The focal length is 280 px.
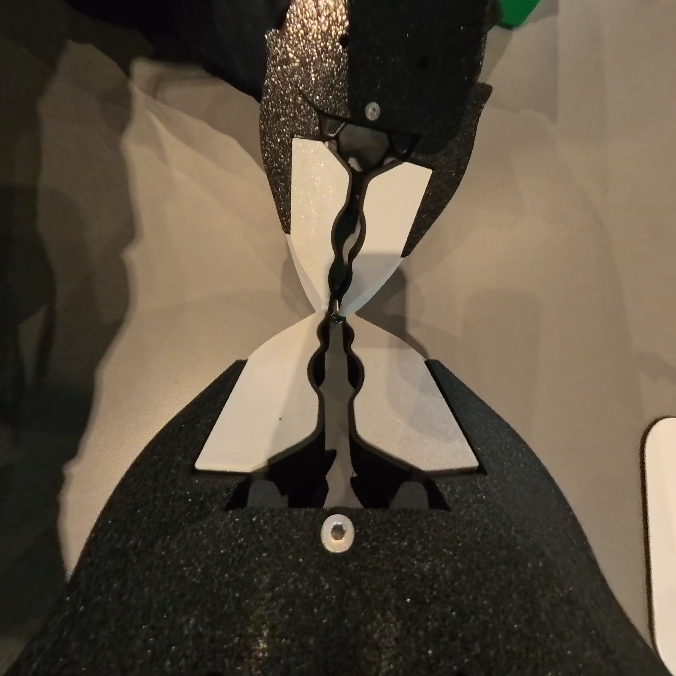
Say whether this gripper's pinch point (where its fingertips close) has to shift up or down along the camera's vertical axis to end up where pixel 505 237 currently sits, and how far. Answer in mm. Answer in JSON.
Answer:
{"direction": "up", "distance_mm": 66}

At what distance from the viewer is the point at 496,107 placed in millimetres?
230

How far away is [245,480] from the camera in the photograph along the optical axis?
61mm

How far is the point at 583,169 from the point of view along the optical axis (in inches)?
9.33

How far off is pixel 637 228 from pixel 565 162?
83mm

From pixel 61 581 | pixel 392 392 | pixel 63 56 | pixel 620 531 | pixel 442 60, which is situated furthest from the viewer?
pixel 620 531

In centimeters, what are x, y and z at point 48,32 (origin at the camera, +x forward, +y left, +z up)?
(17.6, 17.9, 18.9)

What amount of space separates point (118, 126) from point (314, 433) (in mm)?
228

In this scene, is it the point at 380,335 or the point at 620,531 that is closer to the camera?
the point at 380,335

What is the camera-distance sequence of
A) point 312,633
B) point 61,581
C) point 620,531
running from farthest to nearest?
point 620,531 → point 61,581 → point 312,633

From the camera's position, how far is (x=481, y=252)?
0.209m

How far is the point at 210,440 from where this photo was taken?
6.9cm

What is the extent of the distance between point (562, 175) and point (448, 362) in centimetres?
18.9

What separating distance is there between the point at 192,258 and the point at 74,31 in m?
0.164

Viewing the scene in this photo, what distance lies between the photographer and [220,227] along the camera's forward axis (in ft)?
0.585

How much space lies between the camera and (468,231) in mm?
210

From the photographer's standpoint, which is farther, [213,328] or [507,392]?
[507,392]

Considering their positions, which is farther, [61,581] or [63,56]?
[63,56]

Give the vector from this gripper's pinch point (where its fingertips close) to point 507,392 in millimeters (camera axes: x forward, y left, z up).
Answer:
(54, -118, -47)

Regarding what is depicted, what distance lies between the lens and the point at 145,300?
165 mm

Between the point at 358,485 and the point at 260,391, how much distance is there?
0.393 feet

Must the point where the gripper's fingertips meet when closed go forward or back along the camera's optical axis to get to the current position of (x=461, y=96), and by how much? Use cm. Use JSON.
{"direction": "back", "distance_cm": 3.3}

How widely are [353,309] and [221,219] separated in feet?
0.334

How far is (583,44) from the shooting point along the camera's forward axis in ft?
0.845

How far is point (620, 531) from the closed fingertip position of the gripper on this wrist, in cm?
24.8

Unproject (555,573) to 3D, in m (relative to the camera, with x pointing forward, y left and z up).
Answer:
(0.046, -0.035, -0.038)

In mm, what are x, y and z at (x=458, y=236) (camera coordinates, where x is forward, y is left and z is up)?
(207, -88, 74)
